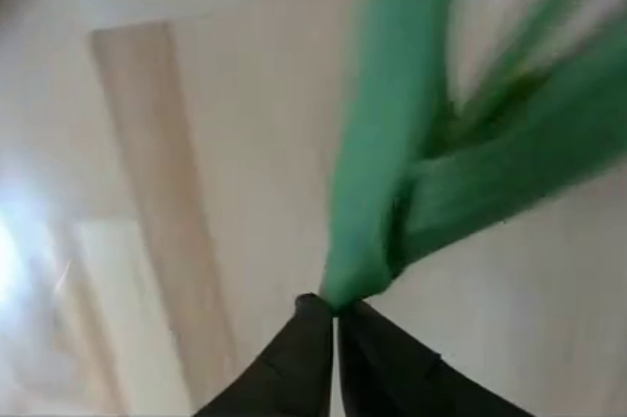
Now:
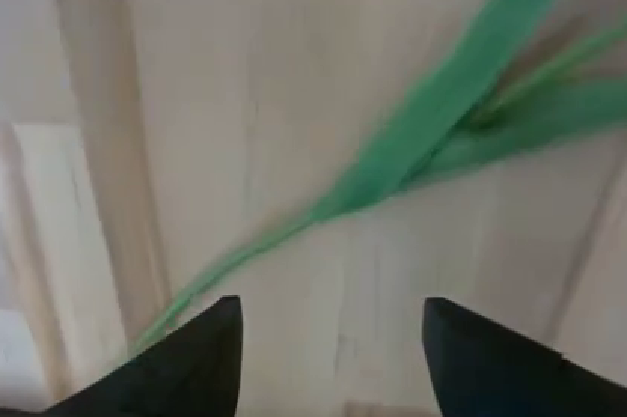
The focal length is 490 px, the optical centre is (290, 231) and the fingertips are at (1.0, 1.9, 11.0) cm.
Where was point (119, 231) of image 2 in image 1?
[187, 326]
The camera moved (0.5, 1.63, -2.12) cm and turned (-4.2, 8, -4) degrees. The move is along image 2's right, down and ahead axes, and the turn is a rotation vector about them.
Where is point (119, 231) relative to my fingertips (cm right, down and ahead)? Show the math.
Same point in image 1: (187, 326)
Lens distortion: small
With the camera's turn undone = (187, 326) rotated by (4.2, -8, 4) degrees = (109, 282)
Shift in y = 282 - 231 = 51 px
Pixels from centre = 282 - 231 = 51 px
Depth = (focal length · move down - pixels from centre · move ahead) / shift = (490 · 1.63 - 51 · (-2.12)) / 51 = (798.7 - (-108.12)) / 51 = 906.82 / 51 = 17.8 cm
Right of the camera = (x - centre x) · depth / focal length = (119 - 290) · 17.8 / 490 = -6.2 cm
Down from the camera = (y - centre y) · depth / focal length = (231 - 231) · 17.8 / 490 = 0.0 cm
Offset = (right, down, depth) - fingertips = (-6.2, 0.0, 17.8) - (1.0, 1.9, 11.0) = (-7.2, -1.9, 6.8) cm
Between the fingers? no
